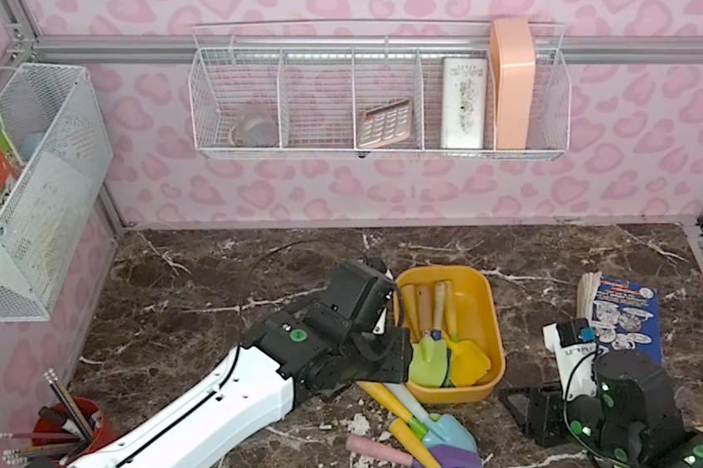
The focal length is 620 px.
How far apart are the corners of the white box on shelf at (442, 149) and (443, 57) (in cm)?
13.7
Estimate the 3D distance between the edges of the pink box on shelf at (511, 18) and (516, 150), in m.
0.18
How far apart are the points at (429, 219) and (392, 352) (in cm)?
58.9
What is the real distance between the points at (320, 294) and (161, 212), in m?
0.40
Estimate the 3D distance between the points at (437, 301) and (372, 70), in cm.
39.4
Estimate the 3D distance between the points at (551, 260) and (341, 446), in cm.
53.6
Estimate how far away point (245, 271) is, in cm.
116.9
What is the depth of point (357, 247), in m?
1.21
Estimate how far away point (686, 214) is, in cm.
127.2
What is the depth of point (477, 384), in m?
0.96
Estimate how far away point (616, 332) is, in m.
1.04
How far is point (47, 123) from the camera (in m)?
0.81
